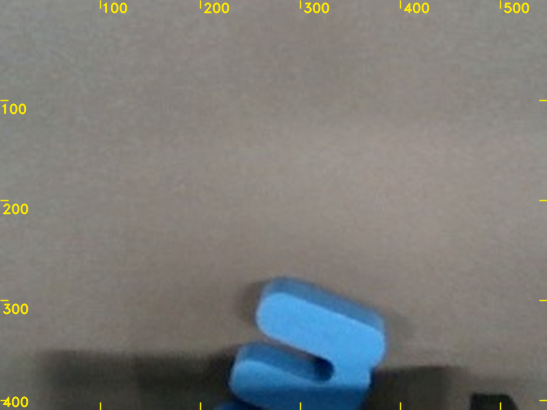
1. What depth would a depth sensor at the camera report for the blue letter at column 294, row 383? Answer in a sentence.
In camera coordinates, the blue letter at column 294, row 383 has a depth of 15.2 cm.
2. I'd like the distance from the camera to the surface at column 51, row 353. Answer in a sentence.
In this image, the depth of the surface at column 51, row 353 is roughly 16.3 cm.
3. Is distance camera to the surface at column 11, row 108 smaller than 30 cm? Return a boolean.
True
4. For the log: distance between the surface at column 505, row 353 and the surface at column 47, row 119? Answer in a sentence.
Going straight from the surface at column 505, row 353 to the surface at column 47, row 119 covers 9.5 cm.
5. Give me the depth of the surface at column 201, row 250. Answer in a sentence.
The camera's distance to the surface at column 201, row 250 comes out to 15.4 cm.
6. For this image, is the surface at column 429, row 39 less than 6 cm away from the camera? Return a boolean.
False
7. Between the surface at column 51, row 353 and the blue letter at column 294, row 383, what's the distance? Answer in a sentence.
The real-world distance between the surface at column 51, row 353 and the blue letter at column 294, row 383 is approximately 4.8 cm.
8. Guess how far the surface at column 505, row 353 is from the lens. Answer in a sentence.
The surface at column 505, row 353 appears at a camera distance of 15.6 cm.
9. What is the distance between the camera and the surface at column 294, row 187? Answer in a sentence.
From where the picture was taken, the surface at column 294, row 187 is about 14.9 cm away.
